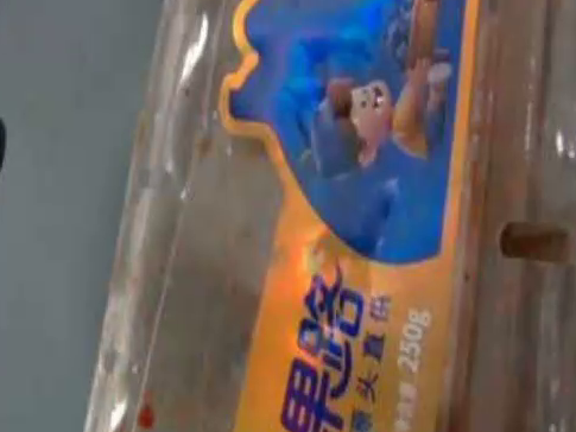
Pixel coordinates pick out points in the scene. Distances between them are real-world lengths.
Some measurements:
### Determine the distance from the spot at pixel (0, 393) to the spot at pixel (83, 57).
~93 mm

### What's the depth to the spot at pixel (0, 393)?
~193 mm

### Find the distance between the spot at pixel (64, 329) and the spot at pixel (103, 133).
~50 mm

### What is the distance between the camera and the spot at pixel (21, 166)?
~200 mm

